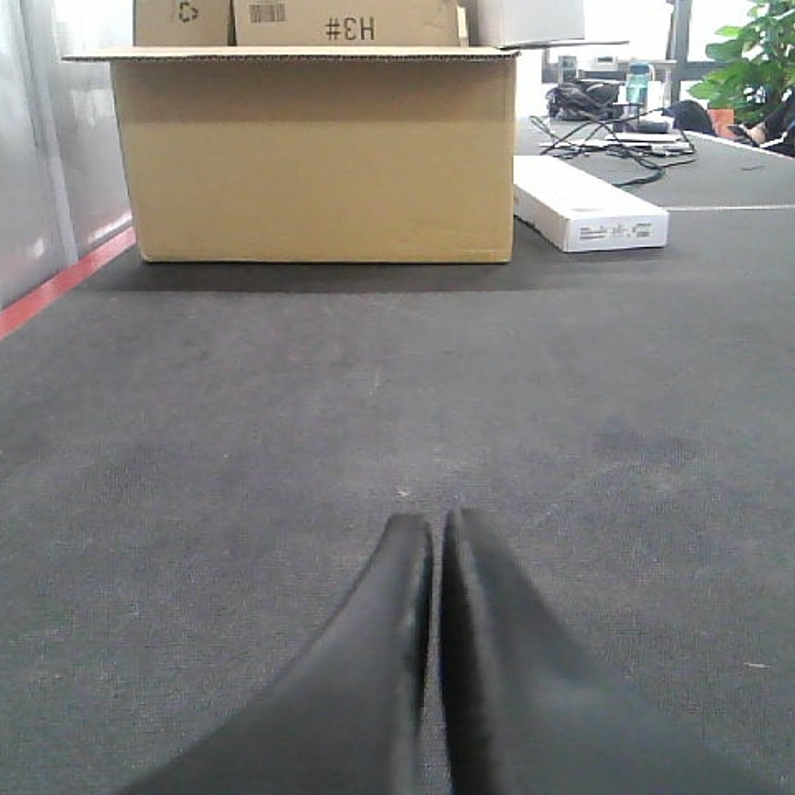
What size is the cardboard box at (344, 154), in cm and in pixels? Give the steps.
True size ≈ 44.4 cm
Edges: (123, 154), (510, 154)
Apparent size = 510 − 123 = 387 px
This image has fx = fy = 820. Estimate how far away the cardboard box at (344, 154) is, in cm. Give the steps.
Depth = focal length × true size ÷ apparent size = 820 × 44.4 ÷ 387 = 94.1 cm
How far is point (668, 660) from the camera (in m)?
0.358
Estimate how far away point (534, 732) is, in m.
0.066
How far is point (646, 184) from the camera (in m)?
1.555
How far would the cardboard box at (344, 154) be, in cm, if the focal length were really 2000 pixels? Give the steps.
Depth = focal length × true size ÷ apparent size = 2000 × 44.4 ÷ 387 = 229.5 cm
